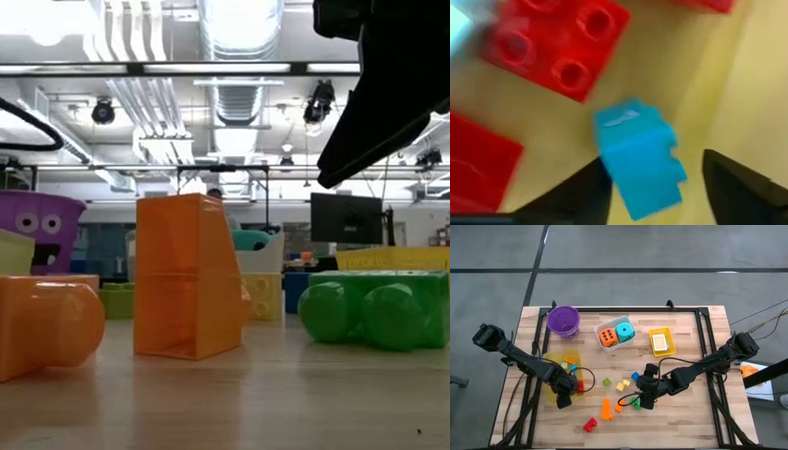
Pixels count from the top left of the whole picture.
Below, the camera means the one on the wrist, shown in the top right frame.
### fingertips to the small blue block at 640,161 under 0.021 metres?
no

